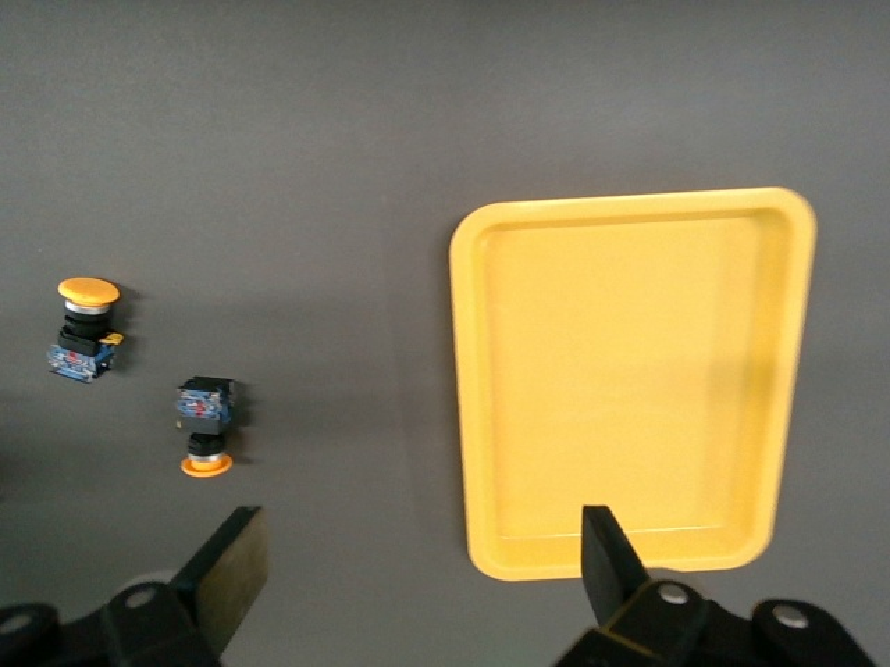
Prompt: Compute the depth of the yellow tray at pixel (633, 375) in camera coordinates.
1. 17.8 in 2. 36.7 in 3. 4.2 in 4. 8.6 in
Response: 1.

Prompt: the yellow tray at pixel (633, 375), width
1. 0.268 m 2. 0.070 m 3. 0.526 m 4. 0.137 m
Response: 1.

